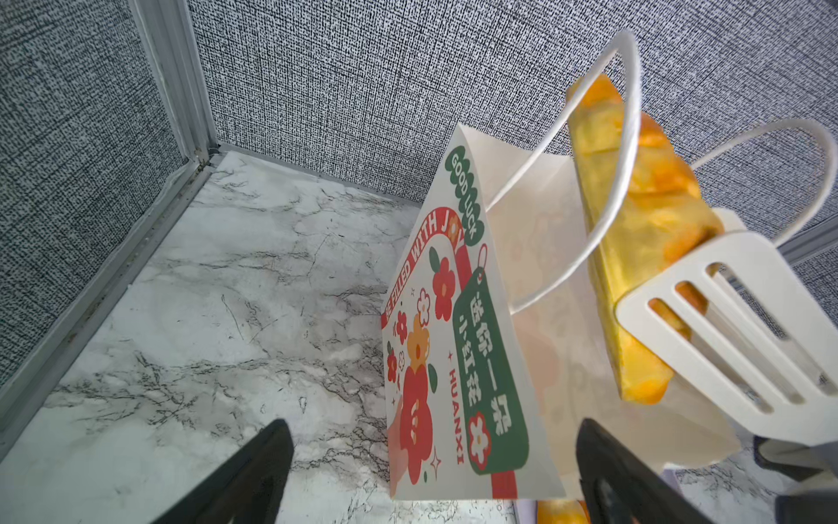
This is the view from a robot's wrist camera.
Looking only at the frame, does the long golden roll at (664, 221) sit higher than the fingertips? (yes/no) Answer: yes
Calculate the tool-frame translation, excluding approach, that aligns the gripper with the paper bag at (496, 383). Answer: 1.3 inches to the right, 0.8 inches down
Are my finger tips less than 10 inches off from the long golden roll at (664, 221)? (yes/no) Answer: yes
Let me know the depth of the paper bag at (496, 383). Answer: 5.4 inches
